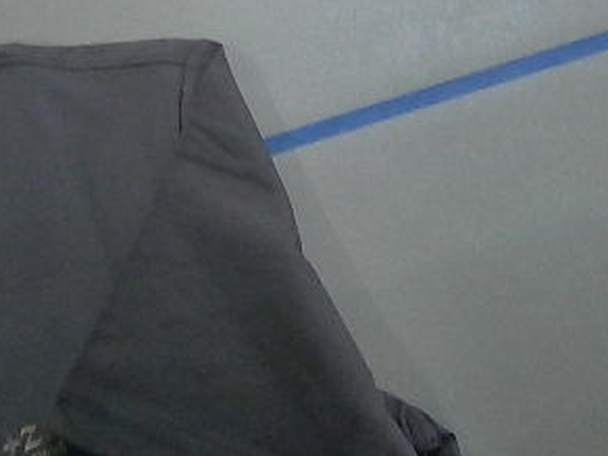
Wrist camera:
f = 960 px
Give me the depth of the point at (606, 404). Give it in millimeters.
413 mm.

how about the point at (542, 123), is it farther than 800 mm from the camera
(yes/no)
No.

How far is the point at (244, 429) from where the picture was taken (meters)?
0.429 m.

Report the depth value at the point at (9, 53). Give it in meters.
0.500 m.

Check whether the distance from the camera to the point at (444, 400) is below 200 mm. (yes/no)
No.

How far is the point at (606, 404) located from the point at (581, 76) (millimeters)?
156 mm.

